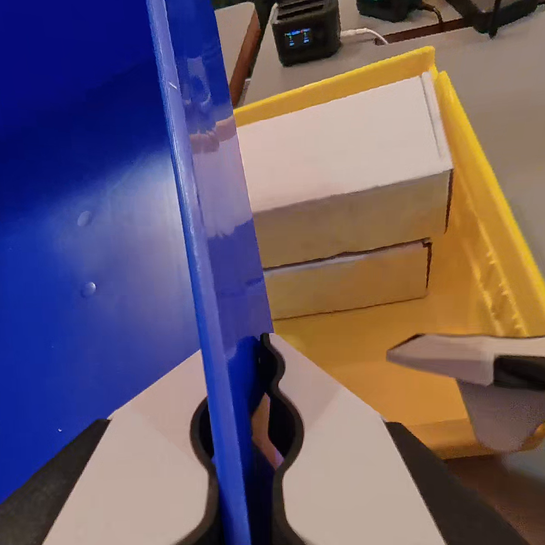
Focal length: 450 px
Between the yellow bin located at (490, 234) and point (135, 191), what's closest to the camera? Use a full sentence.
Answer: Between the yellow bin located at (490, 234) and point (135, 191), the one closer to the camera is point (135, 191).
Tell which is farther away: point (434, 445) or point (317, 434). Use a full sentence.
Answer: Of point (434, 445) and point (317, 434), the more distant from the viewpoint is point (434, 445).
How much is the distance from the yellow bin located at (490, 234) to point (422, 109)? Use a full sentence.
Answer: distance from the yellow bin located at (490, 234) to point (422, 109) is roughly 9.8 cm
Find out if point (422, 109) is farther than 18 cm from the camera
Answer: Yes
